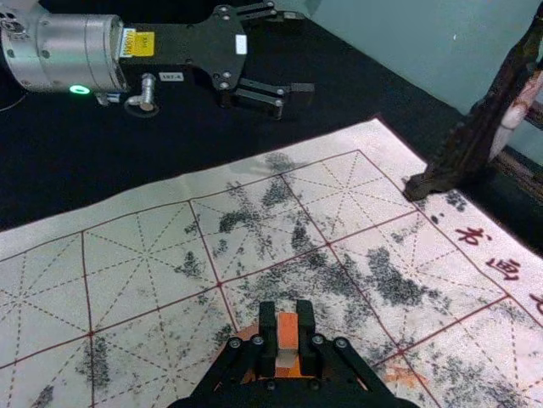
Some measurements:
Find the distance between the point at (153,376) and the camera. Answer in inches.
8.7 in.

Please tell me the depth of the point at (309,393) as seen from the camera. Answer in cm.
9.8 cm.

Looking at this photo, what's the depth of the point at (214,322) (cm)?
24.4 cm.

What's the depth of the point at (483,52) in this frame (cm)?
37.2 cm.

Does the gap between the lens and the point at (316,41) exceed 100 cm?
No.

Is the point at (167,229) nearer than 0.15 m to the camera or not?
No.

